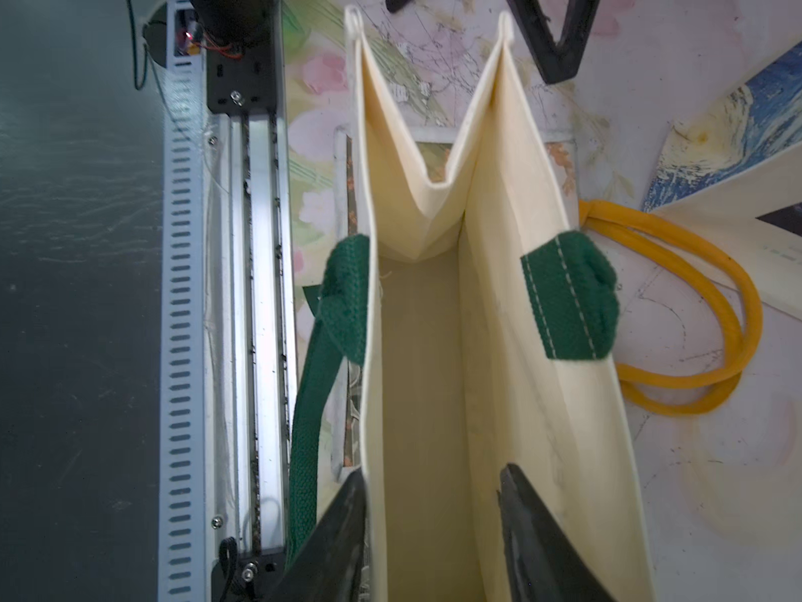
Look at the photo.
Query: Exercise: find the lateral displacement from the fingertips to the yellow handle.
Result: 184 mm right.
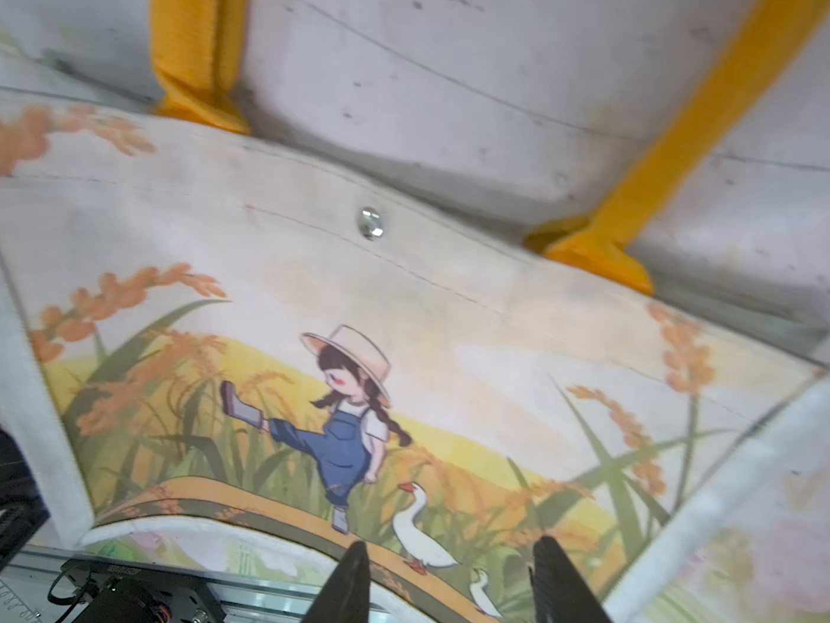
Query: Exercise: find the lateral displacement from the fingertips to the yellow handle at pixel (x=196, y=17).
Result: 84 mm left.
